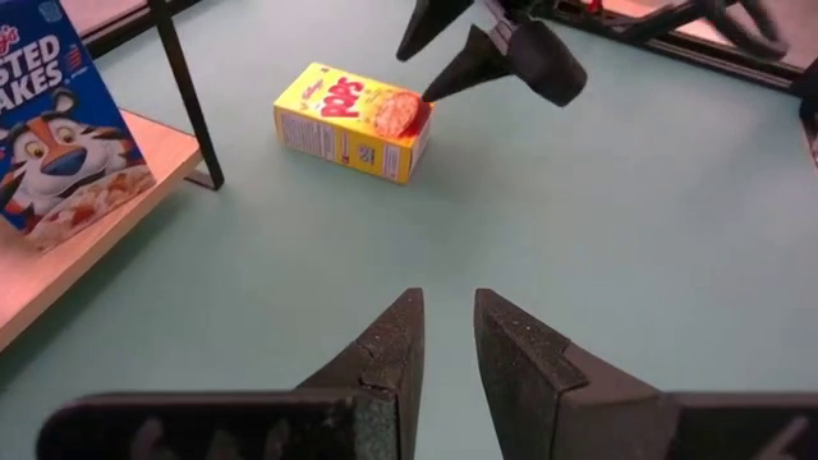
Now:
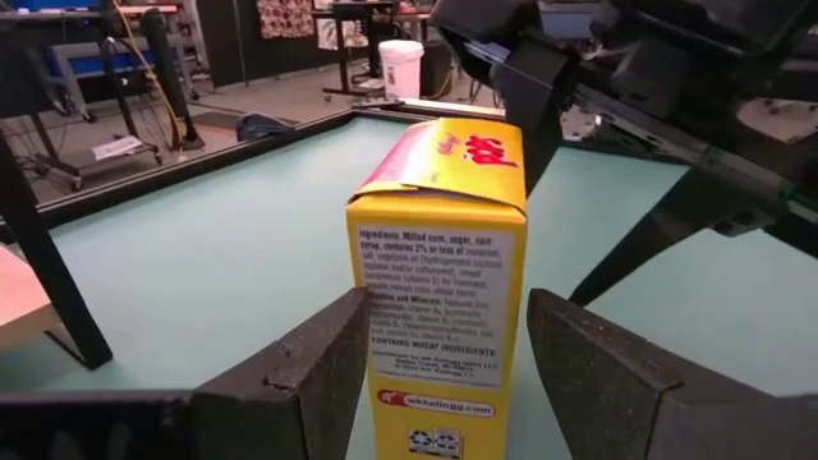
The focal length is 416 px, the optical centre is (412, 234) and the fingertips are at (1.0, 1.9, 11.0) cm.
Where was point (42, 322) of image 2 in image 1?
[186, 169]
